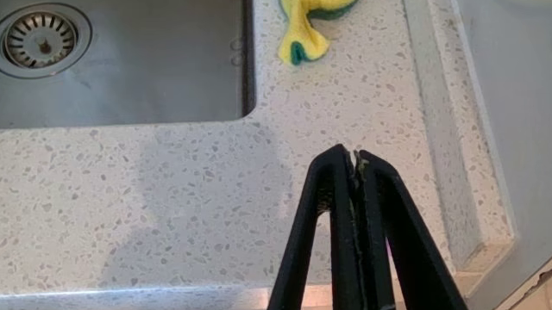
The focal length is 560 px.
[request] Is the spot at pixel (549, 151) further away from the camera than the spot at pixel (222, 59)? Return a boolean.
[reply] false
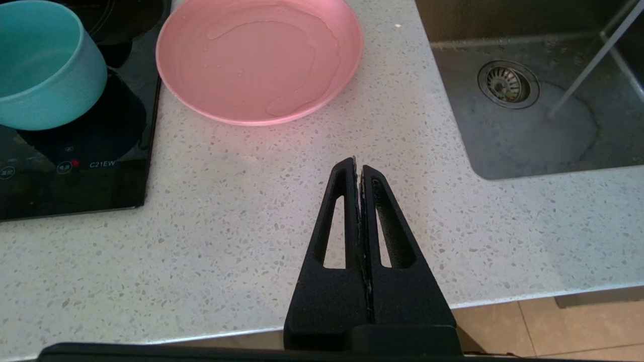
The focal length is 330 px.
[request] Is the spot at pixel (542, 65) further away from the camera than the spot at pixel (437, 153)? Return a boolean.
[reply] true
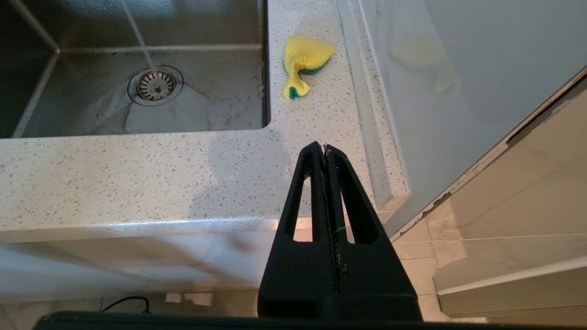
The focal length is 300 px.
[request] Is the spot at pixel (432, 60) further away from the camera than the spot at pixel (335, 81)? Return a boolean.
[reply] false
